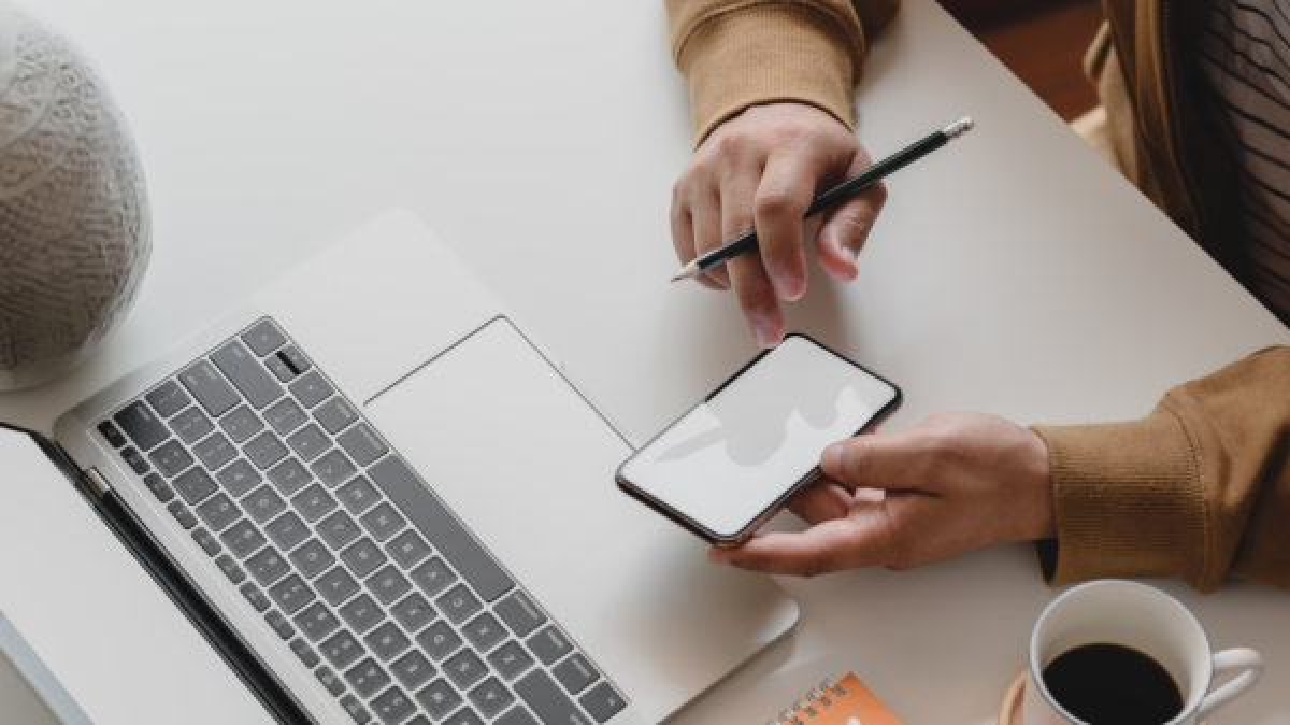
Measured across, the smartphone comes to 0.07 m.
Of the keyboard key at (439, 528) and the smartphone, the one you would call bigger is the smartphone.
